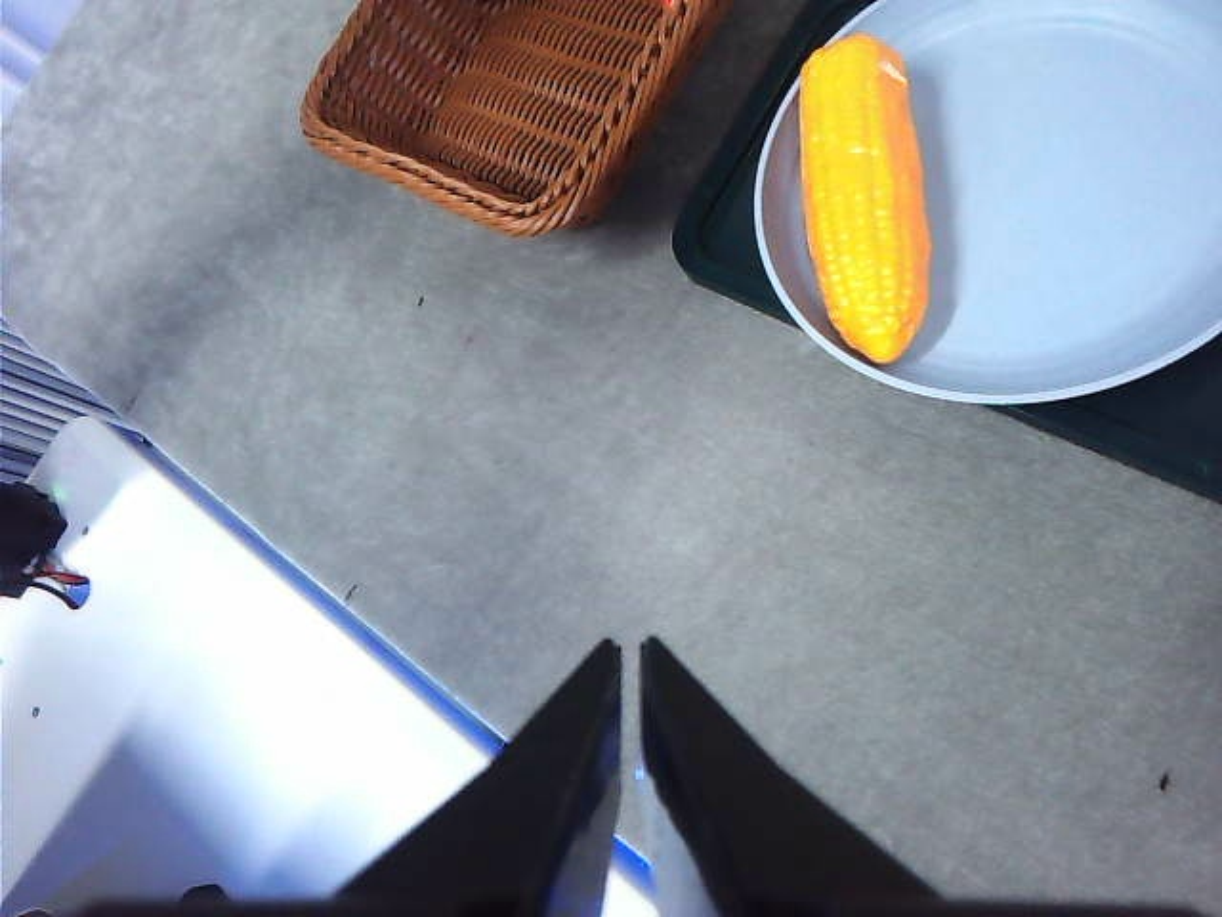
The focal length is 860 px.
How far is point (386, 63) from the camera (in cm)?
46.7
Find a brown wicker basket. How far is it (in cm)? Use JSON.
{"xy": [506, 109], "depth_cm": 46.2}
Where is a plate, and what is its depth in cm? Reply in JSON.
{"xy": [1066, 115], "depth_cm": 34.6}
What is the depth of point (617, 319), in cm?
40.8
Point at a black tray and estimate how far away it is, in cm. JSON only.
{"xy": [1159, 421], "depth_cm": 30.4}
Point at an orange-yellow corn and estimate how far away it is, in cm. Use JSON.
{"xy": [863, 195], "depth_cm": 32.7}
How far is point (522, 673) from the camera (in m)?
0.374
